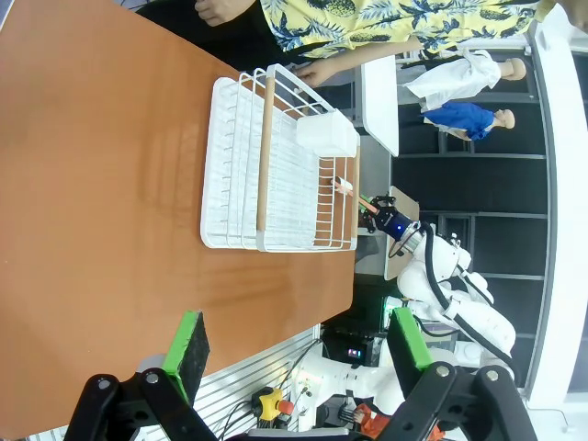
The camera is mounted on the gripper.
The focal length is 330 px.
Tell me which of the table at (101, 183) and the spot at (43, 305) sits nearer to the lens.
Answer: spot at (43, 305)
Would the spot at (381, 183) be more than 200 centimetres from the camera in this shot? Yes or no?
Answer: yes
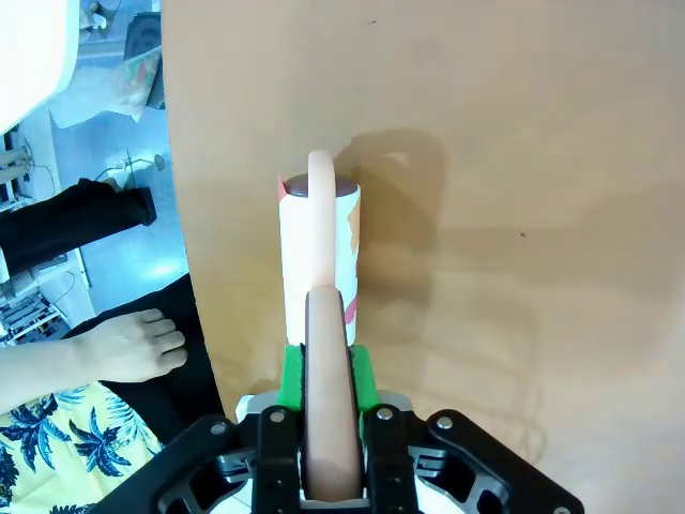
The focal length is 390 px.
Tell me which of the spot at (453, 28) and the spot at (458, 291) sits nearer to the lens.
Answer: spot at (453, 28)
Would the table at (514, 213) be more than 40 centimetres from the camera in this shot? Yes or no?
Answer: no
